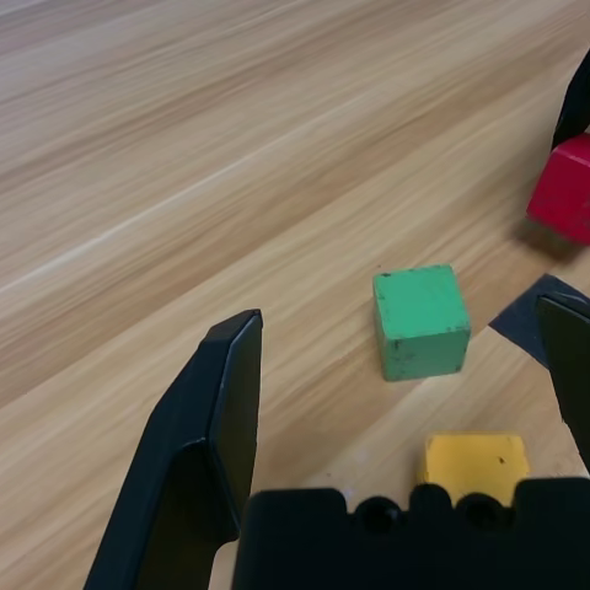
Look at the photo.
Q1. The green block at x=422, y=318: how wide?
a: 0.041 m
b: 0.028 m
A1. a

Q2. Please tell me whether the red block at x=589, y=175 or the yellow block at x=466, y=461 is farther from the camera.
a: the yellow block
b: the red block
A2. b

